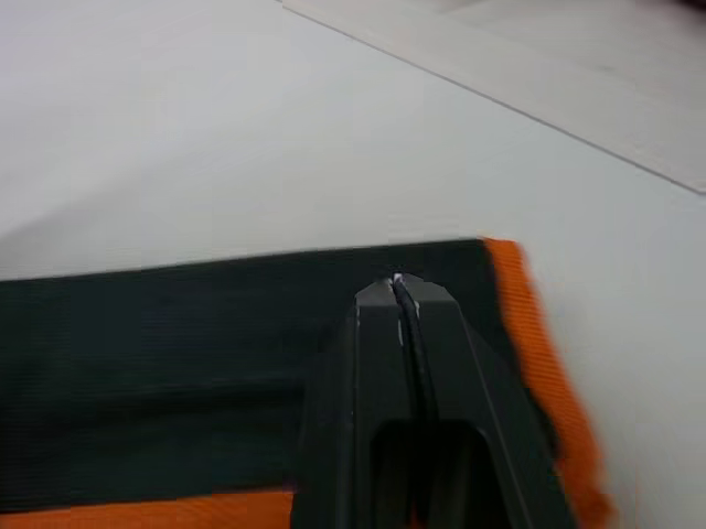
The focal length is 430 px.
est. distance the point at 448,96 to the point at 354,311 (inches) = 6.0
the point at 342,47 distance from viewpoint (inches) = 8.8
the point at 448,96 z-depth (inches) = 7.6
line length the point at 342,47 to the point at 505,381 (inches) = 8.1
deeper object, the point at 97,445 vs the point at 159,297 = point at 159,297
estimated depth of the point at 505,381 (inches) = 2.5
